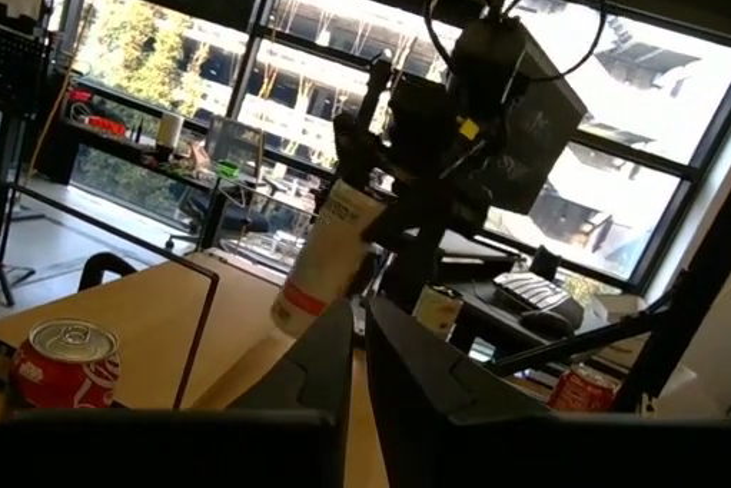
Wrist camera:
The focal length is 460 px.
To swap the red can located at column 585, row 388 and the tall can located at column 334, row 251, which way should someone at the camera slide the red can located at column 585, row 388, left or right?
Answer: Left.
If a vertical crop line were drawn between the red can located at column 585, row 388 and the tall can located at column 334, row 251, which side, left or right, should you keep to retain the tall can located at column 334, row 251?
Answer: Left.
